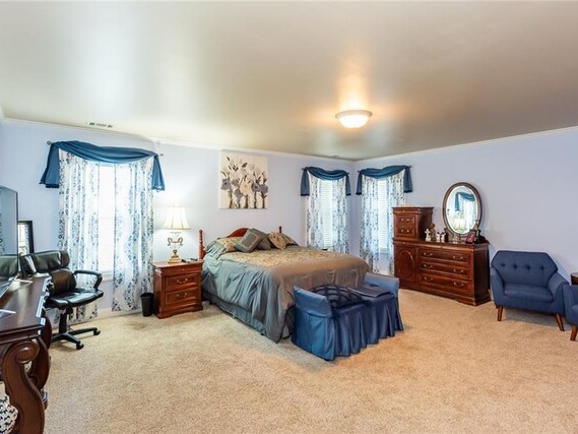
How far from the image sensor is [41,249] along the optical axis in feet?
13.3

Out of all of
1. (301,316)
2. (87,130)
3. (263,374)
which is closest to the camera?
(263,374)

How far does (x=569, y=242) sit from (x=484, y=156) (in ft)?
5.52

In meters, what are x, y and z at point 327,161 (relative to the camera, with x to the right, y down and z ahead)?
(0.82, -1.19, 6.85)

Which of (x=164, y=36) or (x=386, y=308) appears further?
(x=386, y=308)

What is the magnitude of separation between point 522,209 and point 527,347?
2.24 metres

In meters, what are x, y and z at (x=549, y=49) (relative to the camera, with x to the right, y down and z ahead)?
(1.72, -1.11, 2.11)

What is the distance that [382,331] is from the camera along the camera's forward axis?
3.56 m

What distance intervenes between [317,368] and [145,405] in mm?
1411

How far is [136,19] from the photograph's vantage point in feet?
5.97

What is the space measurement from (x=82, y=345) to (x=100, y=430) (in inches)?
63.5

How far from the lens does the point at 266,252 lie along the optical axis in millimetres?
4875

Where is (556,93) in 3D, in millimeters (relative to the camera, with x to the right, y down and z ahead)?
(2442, -1133, 2909)

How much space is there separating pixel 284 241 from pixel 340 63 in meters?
3.55

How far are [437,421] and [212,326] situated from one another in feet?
8.86

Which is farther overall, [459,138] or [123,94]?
[459,138]

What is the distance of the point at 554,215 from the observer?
4378 mm

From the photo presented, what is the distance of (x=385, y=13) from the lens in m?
1.74

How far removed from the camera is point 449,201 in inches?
218

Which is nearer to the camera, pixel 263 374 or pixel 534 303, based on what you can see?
pixel 263 374

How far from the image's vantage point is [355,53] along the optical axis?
218cm

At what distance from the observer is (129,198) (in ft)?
14.9

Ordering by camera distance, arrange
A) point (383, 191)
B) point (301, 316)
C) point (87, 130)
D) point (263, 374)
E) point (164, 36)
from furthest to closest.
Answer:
point (383, 191) → point (87, 130) → point (301, 316) → point (263, 374) → point (164, 36)
